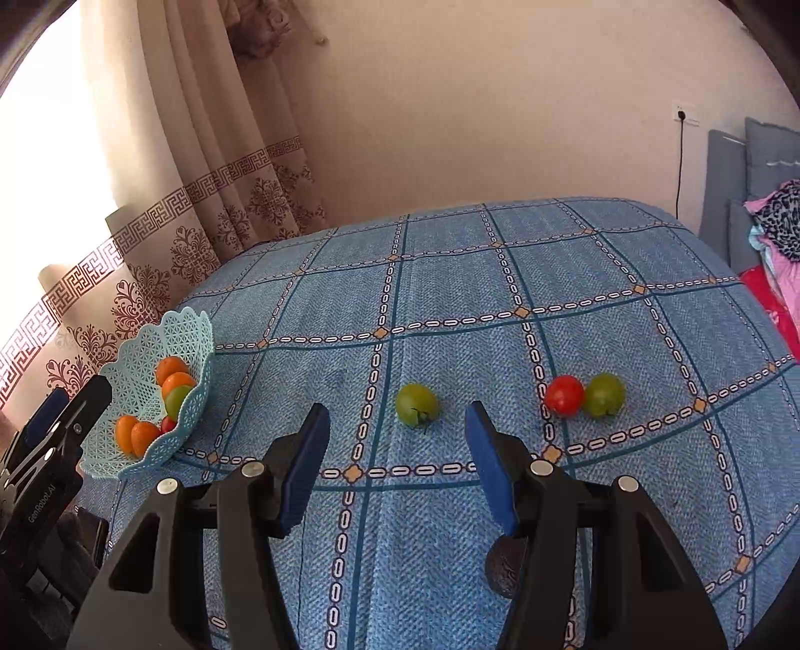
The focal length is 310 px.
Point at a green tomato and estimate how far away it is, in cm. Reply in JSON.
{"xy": [418, 402], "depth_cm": 18.6}
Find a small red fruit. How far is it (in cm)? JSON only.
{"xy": [565, 391], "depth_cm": 16.6}
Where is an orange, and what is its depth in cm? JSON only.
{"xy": [173, 364], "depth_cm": 25.6}
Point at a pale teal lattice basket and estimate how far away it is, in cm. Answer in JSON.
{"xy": [184, 335], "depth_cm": 29.1}
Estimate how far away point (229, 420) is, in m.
0.227
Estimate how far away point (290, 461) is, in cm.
8.0
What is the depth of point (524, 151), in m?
0.862
